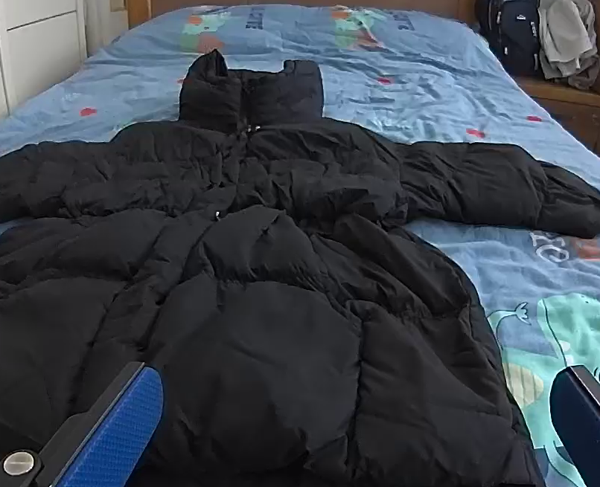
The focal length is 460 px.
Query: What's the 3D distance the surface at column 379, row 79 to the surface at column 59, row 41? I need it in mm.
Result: 1473
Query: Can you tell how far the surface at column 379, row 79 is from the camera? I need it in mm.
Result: 1159
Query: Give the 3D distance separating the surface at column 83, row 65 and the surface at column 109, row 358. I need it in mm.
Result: 1481
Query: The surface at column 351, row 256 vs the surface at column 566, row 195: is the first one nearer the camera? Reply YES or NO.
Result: YES.
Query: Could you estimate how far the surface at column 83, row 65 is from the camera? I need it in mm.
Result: 1443
